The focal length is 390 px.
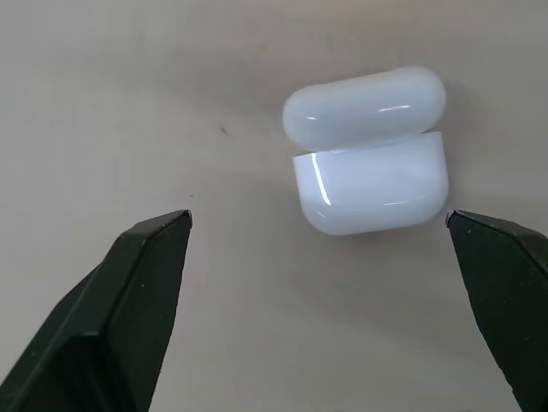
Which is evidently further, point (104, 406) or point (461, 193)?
point (461, 193)

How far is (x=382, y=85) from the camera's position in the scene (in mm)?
115

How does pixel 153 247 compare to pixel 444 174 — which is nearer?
pixel 153 247

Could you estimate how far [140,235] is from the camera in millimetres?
77

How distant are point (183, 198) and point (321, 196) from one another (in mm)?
52

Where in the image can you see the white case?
(368,152)

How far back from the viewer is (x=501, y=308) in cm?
7.8

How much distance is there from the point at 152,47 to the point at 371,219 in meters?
0.100

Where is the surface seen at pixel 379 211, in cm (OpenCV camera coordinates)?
(3.3, 0.2, 12.1)

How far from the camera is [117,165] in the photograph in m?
0.149

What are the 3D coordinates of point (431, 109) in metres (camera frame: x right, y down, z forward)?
(0.047, -0.029, 0.114)

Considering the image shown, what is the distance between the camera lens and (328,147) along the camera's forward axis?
124mm

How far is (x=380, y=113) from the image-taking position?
0.115m

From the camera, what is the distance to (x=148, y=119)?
14.6 centimetres

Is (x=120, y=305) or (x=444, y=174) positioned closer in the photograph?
(x=120, y=305)

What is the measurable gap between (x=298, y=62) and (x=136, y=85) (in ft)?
0.202

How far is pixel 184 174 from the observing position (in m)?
0.144

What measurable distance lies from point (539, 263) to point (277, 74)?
99 mm
